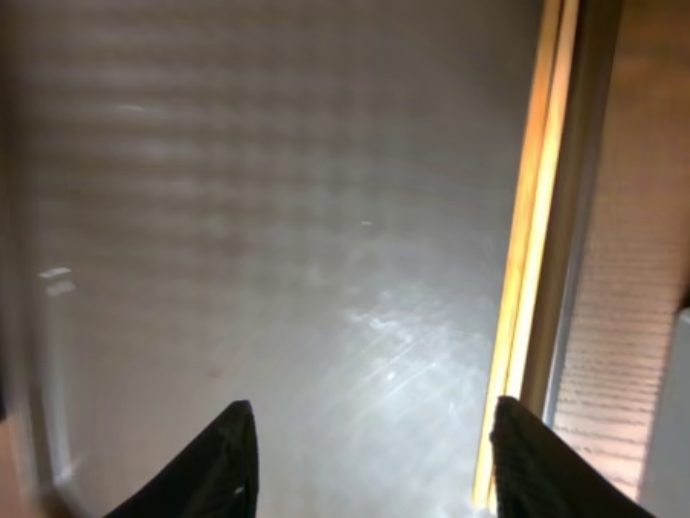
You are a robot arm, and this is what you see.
For this image, determine the depth of the wooden chopsticks at (530, 248). -> 7.7 inches.
Figure out whether point (182, 223) or point (501, 14) is nearer the camera. -> Point (501, 14).
camera to point (541, 222) distance pls -> 7.6 inches.
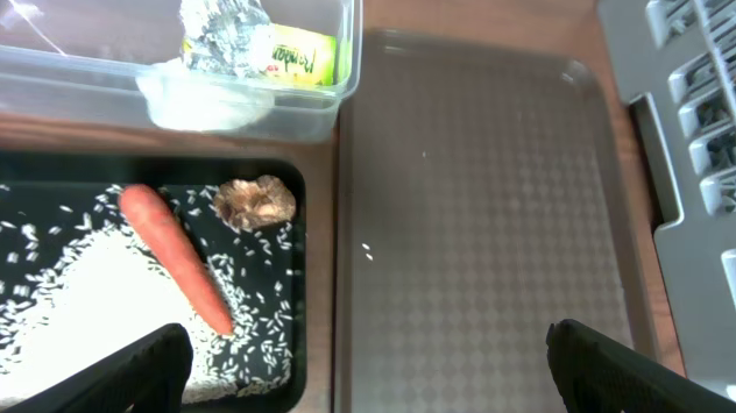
For this image, determine the depth of the black tray at (171, 168). -> 11.9 inches.
Figure out whether point (500, 76) or the orange carrot at (176, 256) is nearer the camera. -> The orange carrot at (176, 256).
camera to point (698, 157) distance pls -> 14.3 inches.
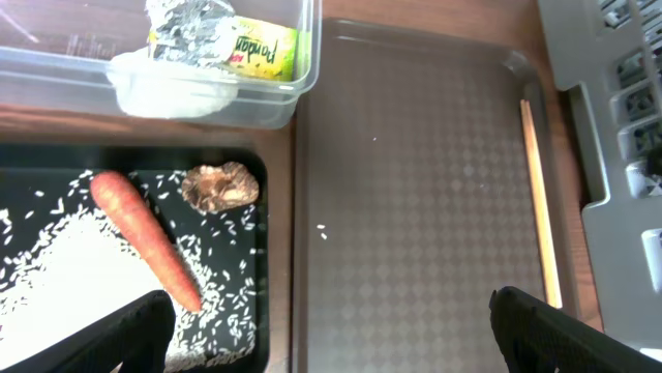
For this image, determine the depth of point (467, 62). -> 16.2 inches.
Figure out whether point (224, 317) or point (573, 189) is nearer the camera. -> Point (224, 317).
camera to the black tray at (136, 156) distance pls -> 11.2 inches.
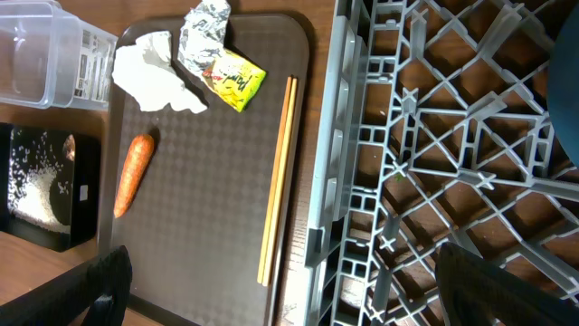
For this image, determine the depth of point (310, 211). -> 8.7 inches.
Figure out whether point (243, 219) or point (342, 105) is nearer the camera. -> Point (342, 105).
camera to point (241, 122) distance pls -> 14.0 inches.
